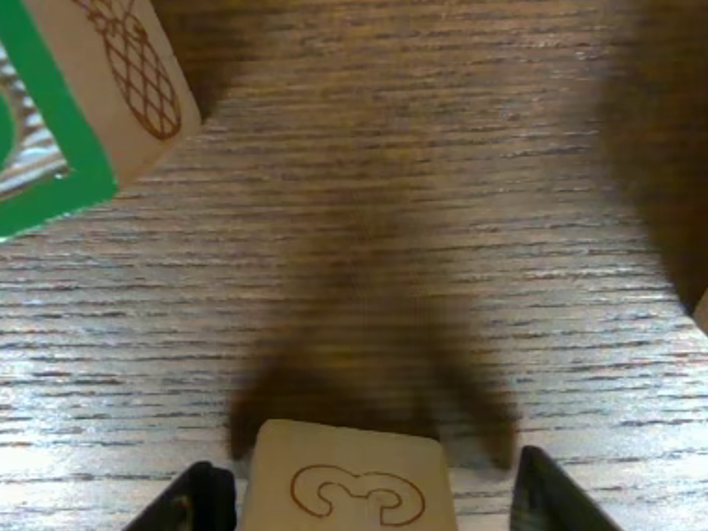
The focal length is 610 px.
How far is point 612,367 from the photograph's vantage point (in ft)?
0.303

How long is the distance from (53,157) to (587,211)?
2.58 inches

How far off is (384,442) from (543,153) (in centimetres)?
4.9

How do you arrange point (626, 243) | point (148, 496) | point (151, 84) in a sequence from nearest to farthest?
point (151, 84), point (626, 243), point (148, 496)

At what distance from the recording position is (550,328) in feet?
0.295

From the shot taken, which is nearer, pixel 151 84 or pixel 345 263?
pixel 151 84

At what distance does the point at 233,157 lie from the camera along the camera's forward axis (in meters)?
0.080

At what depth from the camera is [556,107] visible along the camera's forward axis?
7.7 centimetres

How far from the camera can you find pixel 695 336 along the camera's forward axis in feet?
0.295

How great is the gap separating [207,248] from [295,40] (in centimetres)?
3.1

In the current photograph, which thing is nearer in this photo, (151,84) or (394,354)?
(151,84)

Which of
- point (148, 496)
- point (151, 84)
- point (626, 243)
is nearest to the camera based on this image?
point (151, 84)

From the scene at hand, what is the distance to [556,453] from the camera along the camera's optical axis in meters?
0.099

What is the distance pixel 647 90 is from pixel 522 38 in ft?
0.057

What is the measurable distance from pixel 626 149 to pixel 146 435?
85mm

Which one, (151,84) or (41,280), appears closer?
(151,84)

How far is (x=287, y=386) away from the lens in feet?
0.310

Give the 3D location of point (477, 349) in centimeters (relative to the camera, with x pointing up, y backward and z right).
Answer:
(-1.3, -9.1, 1.9)

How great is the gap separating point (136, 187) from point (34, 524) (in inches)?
2.72

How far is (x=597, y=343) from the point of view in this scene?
3.57 inches

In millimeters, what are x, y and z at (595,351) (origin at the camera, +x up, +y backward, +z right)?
(-13, -91, 36)

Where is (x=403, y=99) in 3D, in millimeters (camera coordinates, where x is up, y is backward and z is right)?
(21, -77, 6)

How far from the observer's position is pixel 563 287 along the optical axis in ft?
0.286
